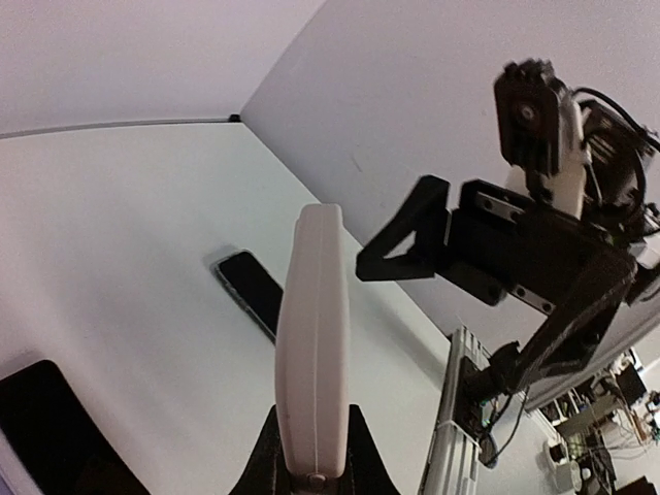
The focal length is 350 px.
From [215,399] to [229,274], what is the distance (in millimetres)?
165

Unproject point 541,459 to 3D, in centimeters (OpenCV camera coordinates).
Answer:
(54.1, 53.0, 62.3)

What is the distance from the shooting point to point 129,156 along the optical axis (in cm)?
46.2

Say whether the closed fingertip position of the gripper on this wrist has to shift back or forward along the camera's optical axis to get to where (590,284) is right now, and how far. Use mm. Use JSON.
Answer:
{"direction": "forward", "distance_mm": 28}

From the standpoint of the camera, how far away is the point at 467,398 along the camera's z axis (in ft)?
1.909

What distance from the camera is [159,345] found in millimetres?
313

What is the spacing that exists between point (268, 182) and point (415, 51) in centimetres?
40.8

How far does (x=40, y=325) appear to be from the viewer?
0.238 metres

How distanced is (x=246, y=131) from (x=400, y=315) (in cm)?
52.7

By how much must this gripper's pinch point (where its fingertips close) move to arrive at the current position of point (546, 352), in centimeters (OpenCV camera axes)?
(8.7, -1.0, 1.9)

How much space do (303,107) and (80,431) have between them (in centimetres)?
73.6

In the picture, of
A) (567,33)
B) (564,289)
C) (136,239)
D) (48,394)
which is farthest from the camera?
(567,33)

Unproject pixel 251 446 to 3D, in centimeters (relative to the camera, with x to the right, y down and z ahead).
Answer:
(-6.8, 20.0, 30.0)

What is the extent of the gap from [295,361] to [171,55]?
59.0 centimetres

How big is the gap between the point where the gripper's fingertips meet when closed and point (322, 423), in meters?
0.035

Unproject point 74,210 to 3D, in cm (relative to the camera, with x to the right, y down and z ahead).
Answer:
(-28.4, -3.6, 33.8)

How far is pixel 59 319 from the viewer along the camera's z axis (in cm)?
25.5

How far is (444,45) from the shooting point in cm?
60.5

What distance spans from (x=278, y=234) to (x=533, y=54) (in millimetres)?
609

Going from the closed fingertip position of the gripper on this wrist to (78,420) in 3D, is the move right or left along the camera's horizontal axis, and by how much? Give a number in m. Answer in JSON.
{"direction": "left", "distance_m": 0.190}

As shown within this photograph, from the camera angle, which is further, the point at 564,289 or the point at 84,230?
the point at 84,230

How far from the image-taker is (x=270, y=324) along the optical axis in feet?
1.389

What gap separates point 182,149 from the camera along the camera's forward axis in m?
0.563

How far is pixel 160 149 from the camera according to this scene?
1.713ft

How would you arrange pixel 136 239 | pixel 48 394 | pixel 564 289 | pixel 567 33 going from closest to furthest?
pixel 564 289
pixel 48 394
pixel 136 239
pixel 567 33

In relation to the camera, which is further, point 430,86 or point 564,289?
point 430,86
